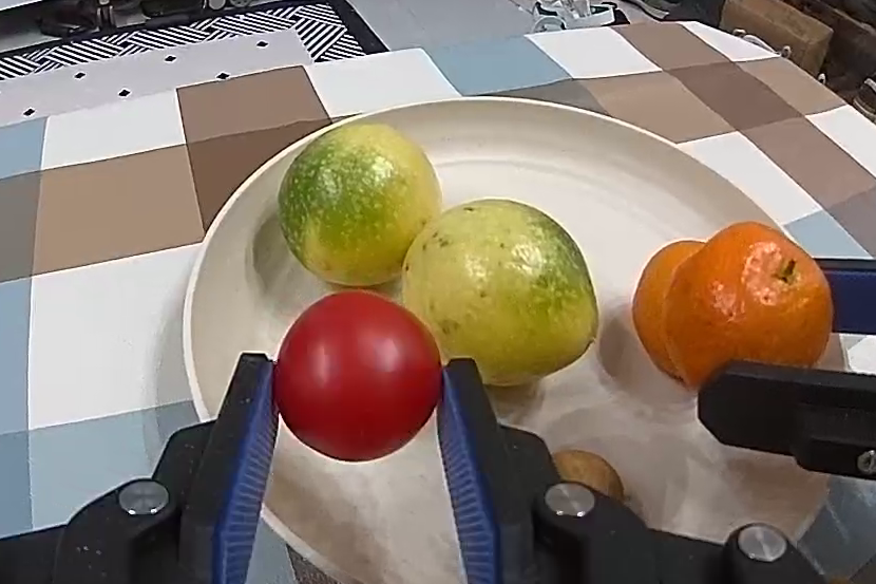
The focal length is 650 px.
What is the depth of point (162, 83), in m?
1.547
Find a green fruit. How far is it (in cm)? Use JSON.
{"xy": [500, 284], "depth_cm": 19.6}
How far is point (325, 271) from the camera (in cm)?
24.1
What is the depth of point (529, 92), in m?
0.400
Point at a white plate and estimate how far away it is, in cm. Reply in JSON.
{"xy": [624, 189], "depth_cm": 29.9}
